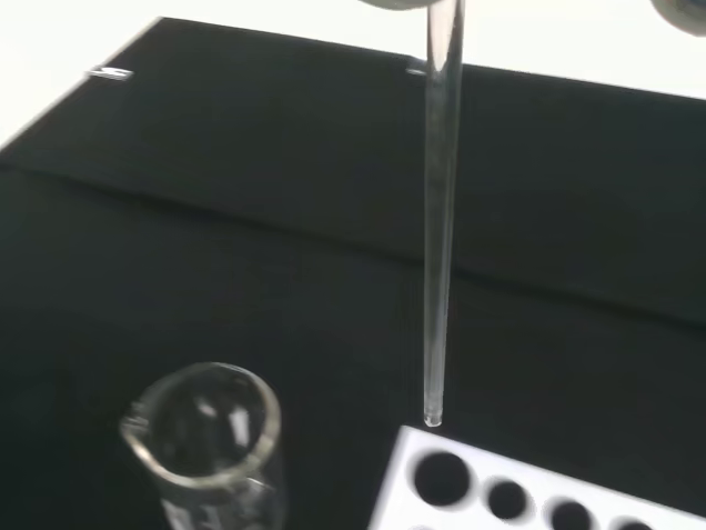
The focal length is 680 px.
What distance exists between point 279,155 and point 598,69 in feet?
1.28

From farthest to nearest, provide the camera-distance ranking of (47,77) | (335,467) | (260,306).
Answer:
(47,77) > (260,306) > (335,467)

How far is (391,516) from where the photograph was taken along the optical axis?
309 mm

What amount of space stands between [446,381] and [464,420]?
0.03 meters

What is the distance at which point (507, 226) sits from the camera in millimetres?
585

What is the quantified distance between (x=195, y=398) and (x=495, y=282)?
0.878 ft

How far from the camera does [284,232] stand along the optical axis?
1.897ft

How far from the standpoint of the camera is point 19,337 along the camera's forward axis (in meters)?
0.50

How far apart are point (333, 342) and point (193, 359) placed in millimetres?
99

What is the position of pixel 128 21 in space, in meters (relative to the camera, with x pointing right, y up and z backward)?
(-0.286, 0.310, -0.874)

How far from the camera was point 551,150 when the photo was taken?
2.185 feet

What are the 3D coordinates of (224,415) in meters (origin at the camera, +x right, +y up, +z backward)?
(-0.070, -0.083, -0.374)

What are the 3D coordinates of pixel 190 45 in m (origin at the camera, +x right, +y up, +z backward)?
(-0.197, 0.267, -0.829)

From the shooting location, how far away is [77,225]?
0.59m

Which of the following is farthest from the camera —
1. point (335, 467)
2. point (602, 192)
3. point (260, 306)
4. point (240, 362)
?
point (602, 192)

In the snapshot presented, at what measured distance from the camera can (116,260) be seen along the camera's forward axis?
554mm

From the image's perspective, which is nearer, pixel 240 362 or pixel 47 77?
pixel 240 362

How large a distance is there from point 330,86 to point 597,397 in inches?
18.02

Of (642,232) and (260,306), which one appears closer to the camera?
(260,306)

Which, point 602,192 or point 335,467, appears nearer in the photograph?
point 335,467

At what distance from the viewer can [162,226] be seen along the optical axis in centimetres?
58.4

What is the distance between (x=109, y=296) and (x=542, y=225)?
36.0 cm

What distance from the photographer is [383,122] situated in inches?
27.67
